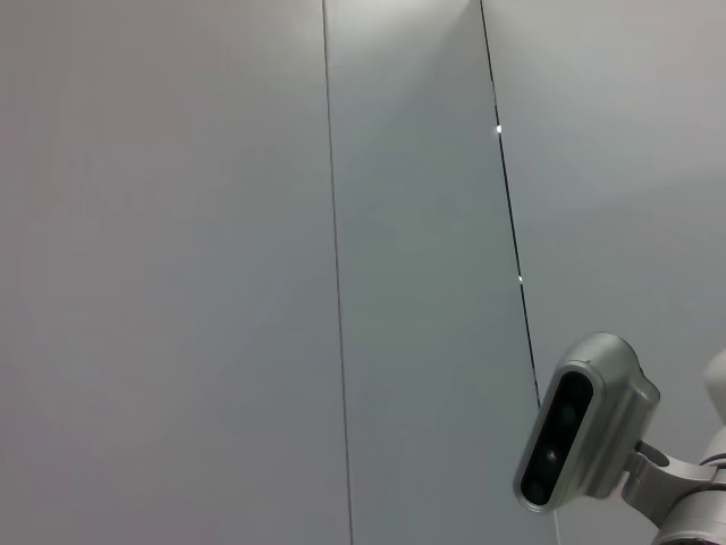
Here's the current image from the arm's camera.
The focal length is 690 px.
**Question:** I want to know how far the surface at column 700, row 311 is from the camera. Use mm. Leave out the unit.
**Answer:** 728

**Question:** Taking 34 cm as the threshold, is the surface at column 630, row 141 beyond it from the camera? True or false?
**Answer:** true

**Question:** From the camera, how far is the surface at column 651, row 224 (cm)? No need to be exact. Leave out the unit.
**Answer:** 78

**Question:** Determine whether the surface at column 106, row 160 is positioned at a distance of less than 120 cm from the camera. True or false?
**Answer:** true

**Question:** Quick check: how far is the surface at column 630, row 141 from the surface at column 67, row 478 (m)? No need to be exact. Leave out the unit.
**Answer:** 0.68

